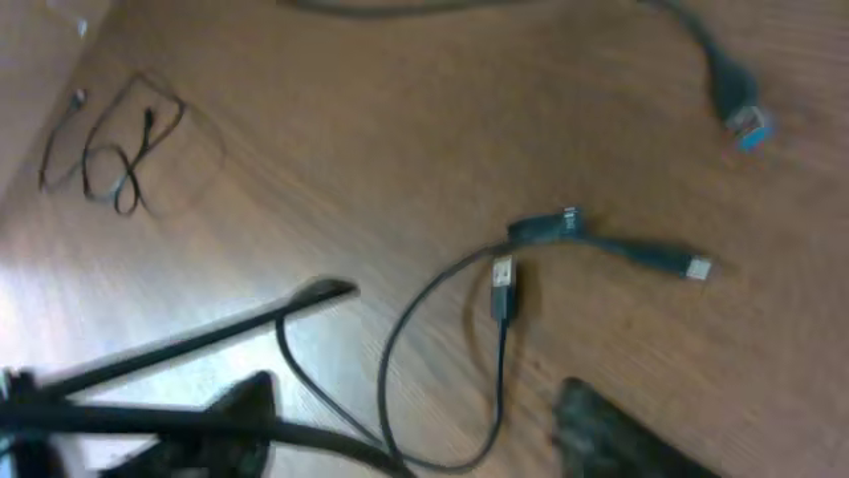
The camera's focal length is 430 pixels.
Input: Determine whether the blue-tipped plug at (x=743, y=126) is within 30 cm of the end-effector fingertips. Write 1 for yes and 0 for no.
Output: 1
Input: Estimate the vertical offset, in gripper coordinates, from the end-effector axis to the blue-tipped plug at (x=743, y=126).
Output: up: 3.9 cm
